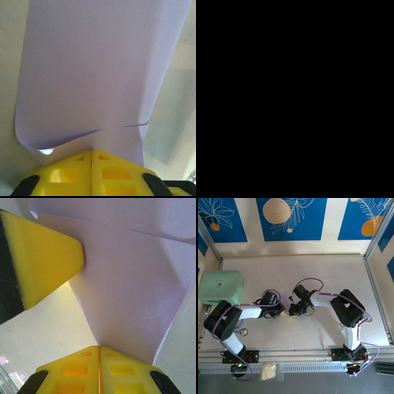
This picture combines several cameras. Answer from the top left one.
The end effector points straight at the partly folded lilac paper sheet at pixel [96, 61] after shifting 0.2 centimetres to the right and 5.5 centimetres up.
